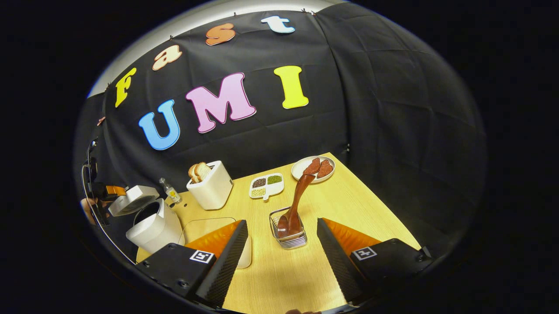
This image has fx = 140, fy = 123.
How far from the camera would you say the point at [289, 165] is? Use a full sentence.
The z-distance from the camera to the point at [289, 165] is 732 millimetres.

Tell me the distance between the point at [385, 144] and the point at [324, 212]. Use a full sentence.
A straight line from the point at [385, 144] to the point at [324, 212] would be 557 millimetres long.

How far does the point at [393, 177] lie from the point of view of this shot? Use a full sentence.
The distance between the camera and the point at [393, 177] comes out to 579 millimetres.

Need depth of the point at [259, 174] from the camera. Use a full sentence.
From the viewpoint of this photo, the point at [259, 174] is 735 millimetres away.

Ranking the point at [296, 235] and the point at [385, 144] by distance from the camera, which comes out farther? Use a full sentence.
Between the point at [296, 235] and the point at [385, 144], the greater distance from the camera belongs to the point at [385, 144].

